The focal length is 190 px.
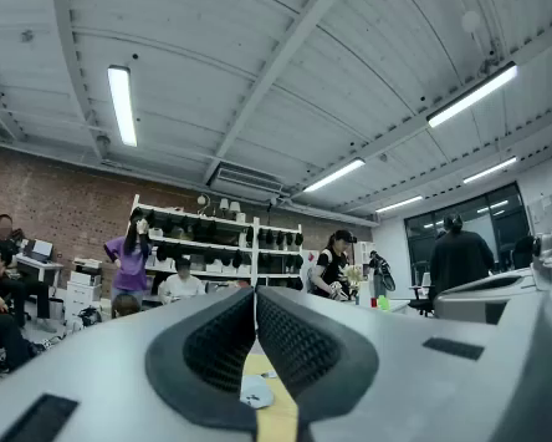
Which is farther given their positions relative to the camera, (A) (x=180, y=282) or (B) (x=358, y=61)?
(A) (x=180, y=282)

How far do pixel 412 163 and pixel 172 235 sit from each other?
4.416 metres

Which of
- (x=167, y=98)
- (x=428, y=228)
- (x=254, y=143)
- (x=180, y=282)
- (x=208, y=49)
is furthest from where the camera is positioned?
(x=428, y=228)

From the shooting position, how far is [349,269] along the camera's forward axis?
1.455 m

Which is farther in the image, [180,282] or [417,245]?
[417,245]

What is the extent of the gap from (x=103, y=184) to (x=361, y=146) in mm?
4437

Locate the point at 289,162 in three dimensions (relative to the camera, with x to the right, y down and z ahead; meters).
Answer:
(0.242, -1.025, 3.224)

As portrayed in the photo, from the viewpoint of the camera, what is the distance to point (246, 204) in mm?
3977

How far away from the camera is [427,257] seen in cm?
486.7

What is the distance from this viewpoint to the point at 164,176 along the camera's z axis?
3049 mm

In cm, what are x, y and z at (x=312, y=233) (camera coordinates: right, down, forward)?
(92.4, 32.0, 478.4)

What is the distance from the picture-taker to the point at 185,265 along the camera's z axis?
7.150ft

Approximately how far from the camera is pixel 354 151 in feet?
9.445

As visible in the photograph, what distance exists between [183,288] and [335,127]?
2.885 m

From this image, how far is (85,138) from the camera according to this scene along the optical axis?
6.698 feet

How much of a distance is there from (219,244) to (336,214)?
10.571 ft

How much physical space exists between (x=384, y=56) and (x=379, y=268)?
4487 millimetres

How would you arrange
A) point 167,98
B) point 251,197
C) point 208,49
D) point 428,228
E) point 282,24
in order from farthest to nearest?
point 428,228
point 251,197
point 167,98
point 208,49
point 282,24

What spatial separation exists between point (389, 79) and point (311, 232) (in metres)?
3.678

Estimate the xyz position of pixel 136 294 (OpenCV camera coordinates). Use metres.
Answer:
(-1.452, 0.829, 1.658)

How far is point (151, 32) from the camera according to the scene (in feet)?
3.090

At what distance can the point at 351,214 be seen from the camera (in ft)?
18.100
